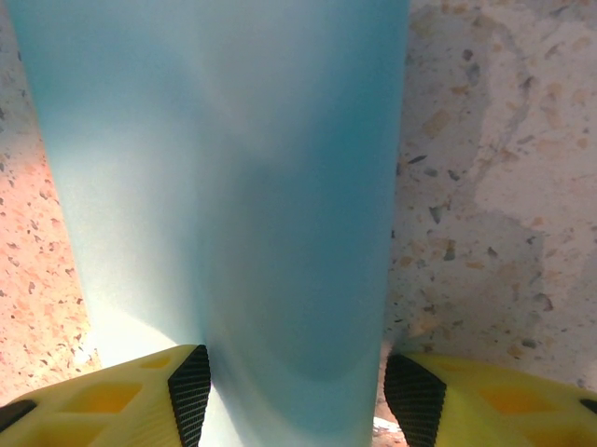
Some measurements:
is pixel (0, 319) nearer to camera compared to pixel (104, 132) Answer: no
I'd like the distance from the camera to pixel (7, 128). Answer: 92 millimetres
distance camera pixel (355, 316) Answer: 83 millimetres
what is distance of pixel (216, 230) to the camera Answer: 83 millimetres
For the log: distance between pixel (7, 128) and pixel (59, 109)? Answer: 20 millimetres
